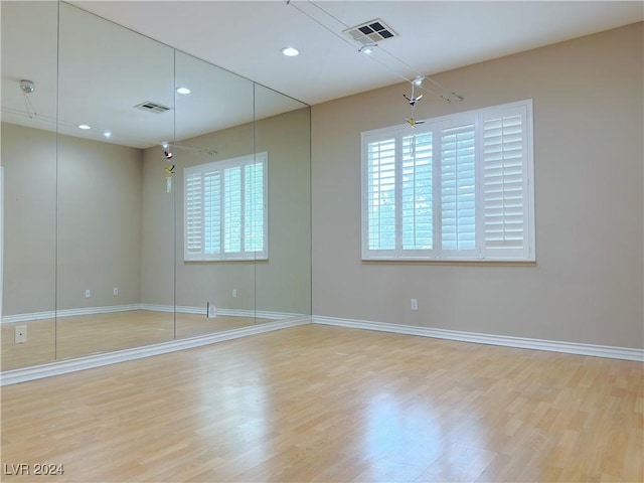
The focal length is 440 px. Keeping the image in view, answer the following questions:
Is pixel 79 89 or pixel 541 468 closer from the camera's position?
pixel 541 468

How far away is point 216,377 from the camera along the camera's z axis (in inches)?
131

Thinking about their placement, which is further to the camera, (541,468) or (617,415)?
(617,415)

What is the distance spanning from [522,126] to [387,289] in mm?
2291

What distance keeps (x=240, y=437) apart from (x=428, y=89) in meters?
4.19

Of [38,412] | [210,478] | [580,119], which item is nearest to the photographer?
[210,478]

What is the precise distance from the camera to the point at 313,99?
228 inches

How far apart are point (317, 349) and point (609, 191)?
3041 mm

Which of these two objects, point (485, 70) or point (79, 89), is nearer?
point (79, 89)

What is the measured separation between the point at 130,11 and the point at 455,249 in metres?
3.77

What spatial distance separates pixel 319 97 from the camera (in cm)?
572

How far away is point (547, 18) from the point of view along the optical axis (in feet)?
12.1

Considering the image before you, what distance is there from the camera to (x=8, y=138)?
324cm

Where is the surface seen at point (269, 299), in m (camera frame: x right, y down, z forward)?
(-0.65, 0.72, 5.41)

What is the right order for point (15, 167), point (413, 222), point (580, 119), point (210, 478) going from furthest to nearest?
point (413, 222) > point (580, 119) > point (15, 167) > point (210, 478)

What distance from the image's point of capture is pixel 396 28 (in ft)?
12.7

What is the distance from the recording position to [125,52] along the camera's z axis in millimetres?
3955

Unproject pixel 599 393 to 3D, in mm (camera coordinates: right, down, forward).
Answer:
(1834, 1009, 2891)

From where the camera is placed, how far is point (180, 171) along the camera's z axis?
179 inches

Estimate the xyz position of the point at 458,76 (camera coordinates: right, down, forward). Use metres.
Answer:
(1.49, -1.80, 4.77)

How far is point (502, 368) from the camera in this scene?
354 cm

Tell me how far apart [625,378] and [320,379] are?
2260mm

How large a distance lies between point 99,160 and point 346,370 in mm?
2891
